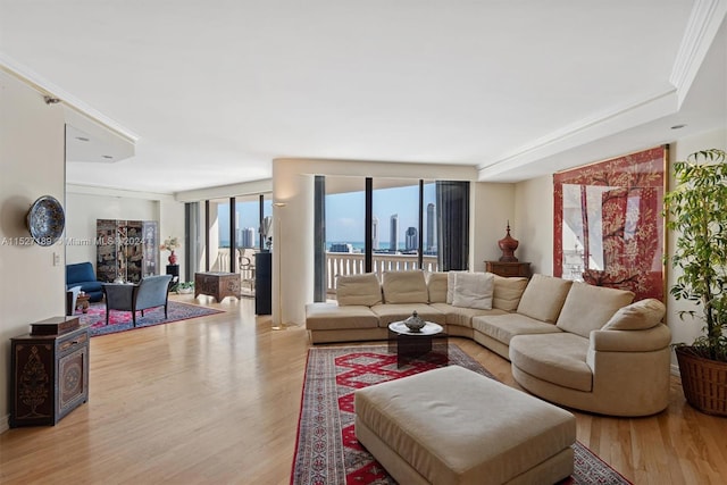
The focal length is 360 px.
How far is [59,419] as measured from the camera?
8.87 ft

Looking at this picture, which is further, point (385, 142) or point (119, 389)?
point (385, 142)

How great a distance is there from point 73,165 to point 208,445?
19.1 ft

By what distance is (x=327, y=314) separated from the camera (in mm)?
4648

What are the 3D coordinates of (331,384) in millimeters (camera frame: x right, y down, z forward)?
(-298, 1307, 3354)

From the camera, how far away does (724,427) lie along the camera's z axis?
2617 millimetres

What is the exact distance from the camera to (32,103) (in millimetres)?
2779

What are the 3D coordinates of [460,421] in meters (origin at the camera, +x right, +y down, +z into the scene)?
(0.51, 0.94, 1.90)

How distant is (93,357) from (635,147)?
21.0ft

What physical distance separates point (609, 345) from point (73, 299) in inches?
283

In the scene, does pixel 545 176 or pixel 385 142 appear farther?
pixel 545 176

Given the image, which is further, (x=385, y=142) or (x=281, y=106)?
(x=385, y=142)

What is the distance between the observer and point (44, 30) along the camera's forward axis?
217 cm

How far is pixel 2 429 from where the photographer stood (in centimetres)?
254

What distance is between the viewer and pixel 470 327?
15.4ft

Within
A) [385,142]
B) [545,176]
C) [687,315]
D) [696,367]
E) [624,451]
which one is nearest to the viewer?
[624,451]

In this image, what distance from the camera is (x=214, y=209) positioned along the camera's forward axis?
9.34 meters

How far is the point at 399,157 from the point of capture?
18.0 feet

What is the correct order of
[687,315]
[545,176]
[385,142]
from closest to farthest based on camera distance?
[687,315]
[385,142]
[545,176]

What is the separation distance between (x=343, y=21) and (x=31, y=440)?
337cm

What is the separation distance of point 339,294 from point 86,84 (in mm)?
3587

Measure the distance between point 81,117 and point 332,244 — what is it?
12.9ft

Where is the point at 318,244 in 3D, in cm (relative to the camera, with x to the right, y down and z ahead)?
(-76, 4, 618)
